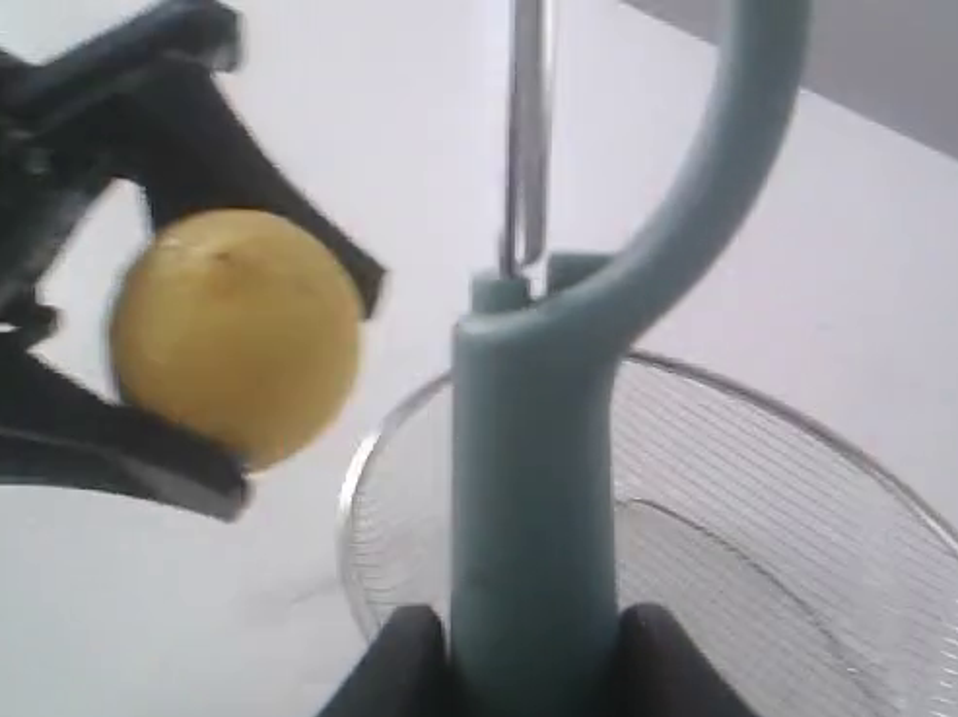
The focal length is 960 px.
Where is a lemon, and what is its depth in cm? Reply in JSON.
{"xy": [234, 337], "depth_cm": 21.0}
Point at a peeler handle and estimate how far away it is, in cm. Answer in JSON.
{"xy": [535, 585], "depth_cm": 10.1}
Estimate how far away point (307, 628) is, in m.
0.451
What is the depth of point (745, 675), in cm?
43.4
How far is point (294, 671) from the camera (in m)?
0.438
